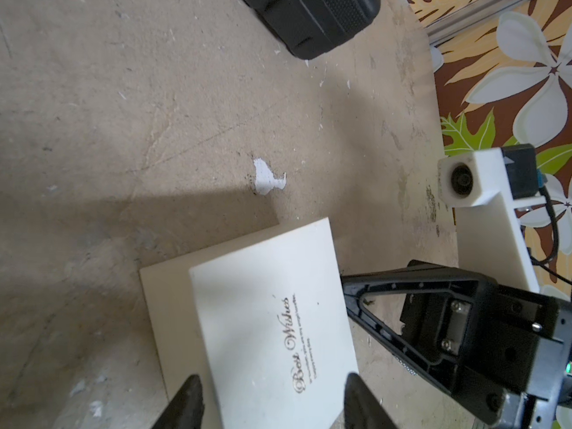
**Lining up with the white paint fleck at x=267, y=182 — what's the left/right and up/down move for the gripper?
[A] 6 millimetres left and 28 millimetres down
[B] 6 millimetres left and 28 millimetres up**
[B]

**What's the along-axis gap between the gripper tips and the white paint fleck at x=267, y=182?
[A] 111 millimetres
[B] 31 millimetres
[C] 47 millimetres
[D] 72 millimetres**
[A]

